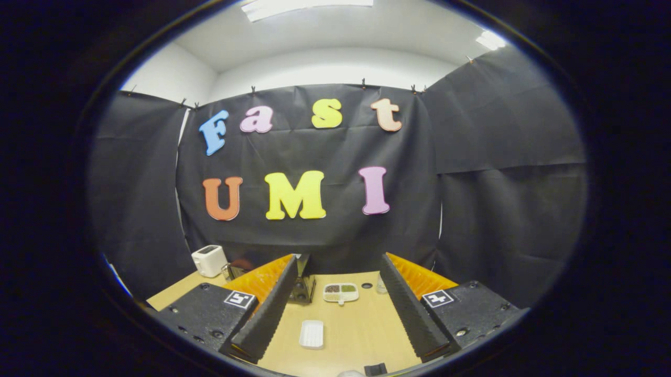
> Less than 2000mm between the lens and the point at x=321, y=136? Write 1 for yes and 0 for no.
1
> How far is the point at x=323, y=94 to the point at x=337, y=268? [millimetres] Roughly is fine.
about 1274mm
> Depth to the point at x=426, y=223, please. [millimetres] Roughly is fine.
about 921mm
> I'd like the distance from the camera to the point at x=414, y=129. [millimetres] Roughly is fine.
about 943mm
